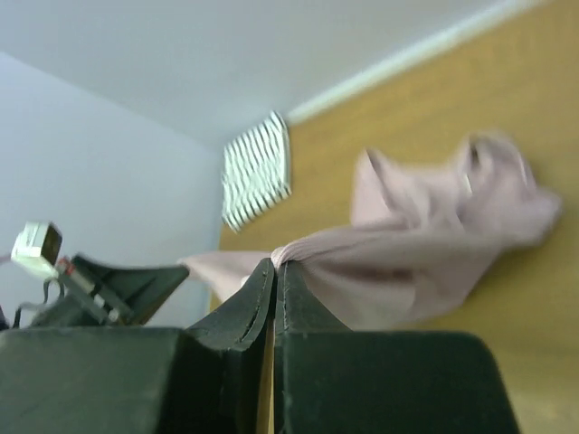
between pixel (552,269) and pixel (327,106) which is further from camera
pixel (327,106)

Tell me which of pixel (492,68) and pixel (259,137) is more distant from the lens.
pixel (259,137)

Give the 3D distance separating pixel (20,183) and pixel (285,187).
19.6in

